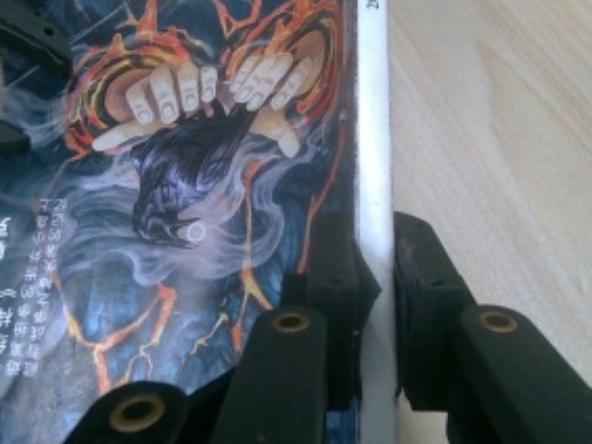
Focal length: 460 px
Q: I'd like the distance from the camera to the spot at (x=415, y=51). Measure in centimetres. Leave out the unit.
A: 17
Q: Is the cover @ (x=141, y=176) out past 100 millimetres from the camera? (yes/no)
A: Yes
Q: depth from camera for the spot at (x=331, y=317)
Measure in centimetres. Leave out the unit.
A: 7
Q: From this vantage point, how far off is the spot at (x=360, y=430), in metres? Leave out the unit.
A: 0.08
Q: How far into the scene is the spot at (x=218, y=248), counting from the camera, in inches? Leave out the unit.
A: 6
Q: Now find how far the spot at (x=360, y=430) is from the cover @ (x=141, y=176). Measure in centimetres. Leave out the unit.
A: 13
